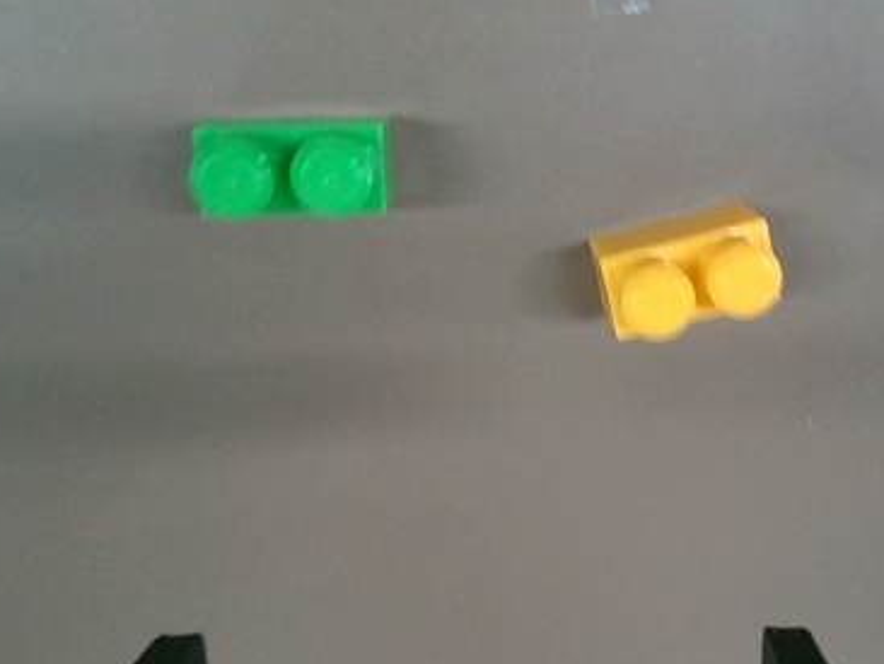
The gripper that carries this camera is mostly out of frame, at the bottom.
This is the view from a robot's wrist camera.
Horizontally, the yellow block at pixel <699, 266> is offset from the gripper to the right.
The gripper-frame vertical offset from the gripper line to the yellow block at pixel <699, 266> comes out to 6 centimeters up.
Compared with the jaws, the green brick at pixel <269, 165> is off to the left.
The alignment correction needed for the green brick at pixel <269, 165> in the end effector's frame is 8 centimeters left and 9 centimeters up.
